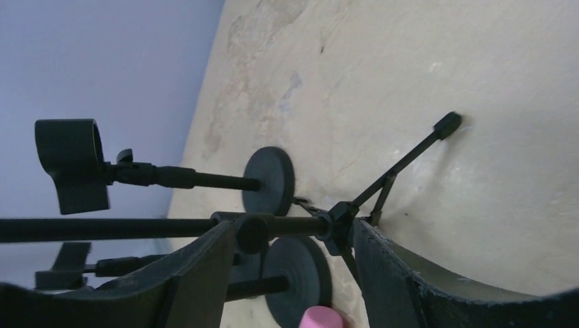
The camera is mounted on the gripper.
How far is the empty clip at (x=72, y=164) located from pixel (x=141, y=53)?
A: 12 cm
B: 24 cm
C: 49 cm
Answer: C: 49 cm
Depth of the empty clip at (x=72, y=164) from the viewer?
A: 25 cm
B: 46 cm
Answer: A: 25 cm
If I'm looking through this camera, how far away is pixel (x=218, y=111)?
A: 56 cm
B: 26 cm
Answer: A: 56 cm
